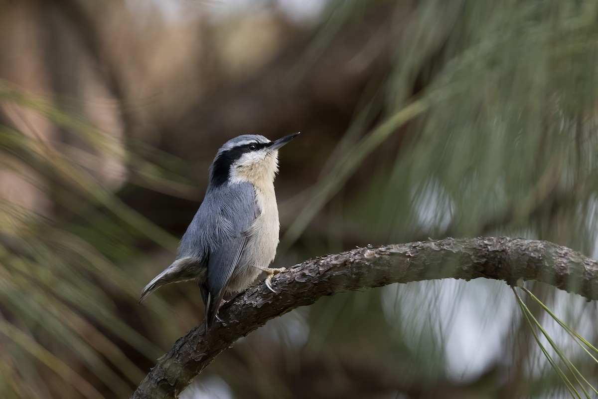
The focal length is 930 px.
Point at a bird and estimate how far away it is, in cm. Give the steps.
Location: (230, 224)
Edges: (206, 324), (266, 138)
Apparent span = sqrt((266 - 206)**2 + (324 - 138)**2) = 195 px
True span ~ 9.7 cm
Depth = focal length * true span / apparent span = 930 * 9.7 / 195 = 46.3 cm
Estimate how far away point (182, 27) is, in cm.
61.3
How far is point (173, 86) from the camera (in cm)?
61.9
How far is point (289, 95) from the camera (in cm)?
60.5
